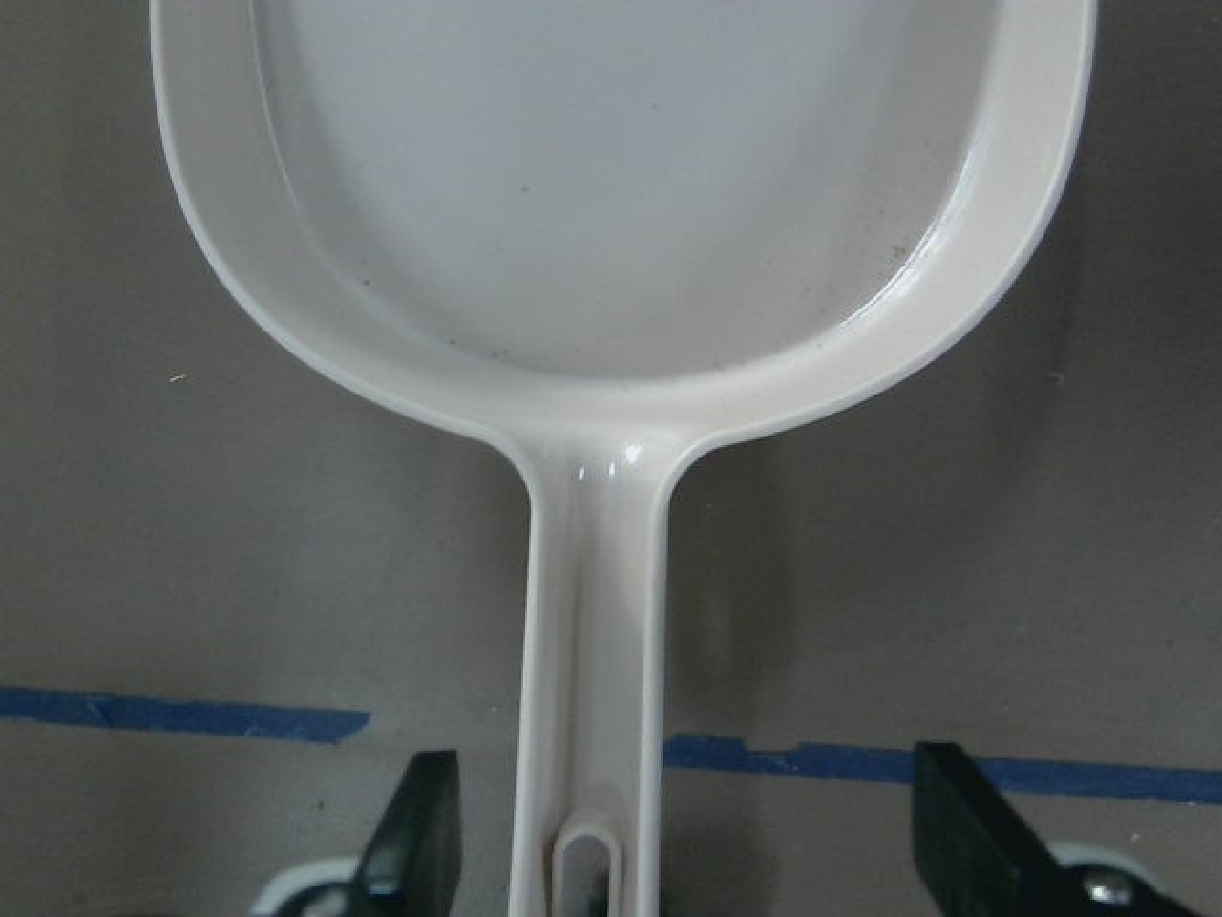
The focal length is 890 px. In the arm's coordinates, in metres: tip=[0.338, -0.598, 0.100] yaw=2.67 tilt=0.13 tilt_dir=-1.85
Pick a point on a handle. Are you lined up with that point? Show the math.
Handle: pixel (587, 810)
Going straight down, the gripper lands at: (665, 658)
Error right in the picture ≈ -0.019 m
Error up in the picture ≈ -0.014 m
Picture right, in the arm's axes = (cos(yaw), sin(yaw)) = (cos(2.67), sin(2.67)) = (-0.891, 0.454)
Picture up, in the arm's axes = (-sin(yaw), cos(yaw)) = (-0.454, -0.891)
Move = error right × picture right + error up × picture up = -0.019 × (-0.891, 0.454) + (-0.014) × (-0.454, -0.891) = (0.023, 0.004) m
New position = tip + move = (0.338, -0.598) + (0.023, 0.004) = (0.361, -0.594) m
Distance to move = √(0.023² + 0.004²) = 0.023 m
Lined up (within 0.02 m)? 0.023 ≥ 0.02, so no
